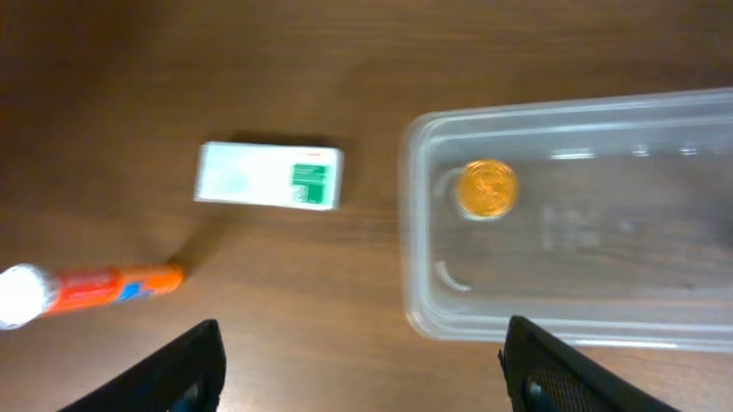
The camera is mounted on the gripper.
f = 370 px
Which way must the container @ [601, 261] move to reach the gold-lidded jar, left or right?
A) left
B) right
A

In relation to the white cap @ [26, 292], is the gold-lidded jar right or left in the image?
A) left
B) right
B

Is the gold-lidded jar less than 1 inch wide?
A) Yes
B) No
B

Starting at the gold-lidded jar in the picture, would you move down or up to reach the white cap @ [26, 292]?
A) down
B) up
A

